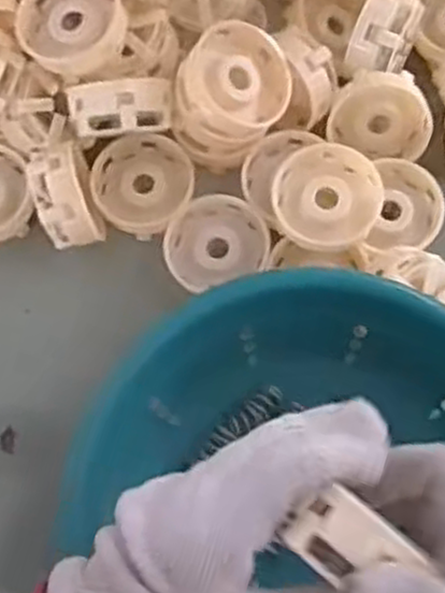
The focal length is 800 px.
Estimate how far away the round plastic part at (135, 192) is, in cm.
53.9
